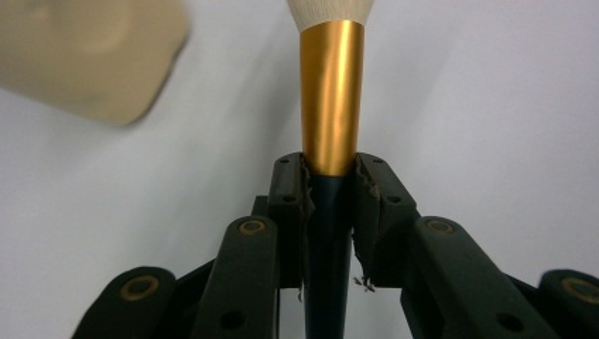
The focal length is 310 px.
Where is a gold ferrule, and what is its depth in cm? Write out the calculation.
Pixel: (331, 47)
Edges: (332, 21), (332, 175)
Apparent span = 175 - 21 = 154 px
Actual span: about 4.1 cm
Distance = focal length * actual span / apparent span = 310 * 4.1 / 154 = 8.3 cm
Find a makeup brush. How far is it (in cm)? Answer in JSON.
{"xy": [329, 19], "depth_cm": 7.8}
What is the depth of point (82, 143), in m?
0.185
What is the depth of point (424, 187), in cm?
15.6
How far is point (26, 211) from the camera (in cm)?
18.5
